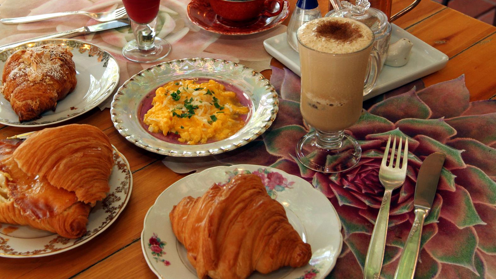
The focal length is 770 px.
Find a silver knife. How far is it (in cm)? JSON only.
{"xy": [67, 33], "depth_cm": 100.5}
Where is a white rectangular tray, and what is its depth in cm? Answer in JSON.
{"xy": [388, 75], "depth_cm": 89.0}
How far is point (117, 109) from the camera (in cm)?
84.3
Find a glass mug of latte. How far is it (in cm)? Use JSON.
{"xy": [334, 90], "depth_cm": 75.9}
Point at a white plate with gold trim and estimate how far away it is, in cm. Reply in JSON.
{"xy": [18, 235], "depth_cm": 71.9}
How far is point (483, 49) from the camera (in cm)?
94.3
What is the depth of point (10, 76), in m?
0.872
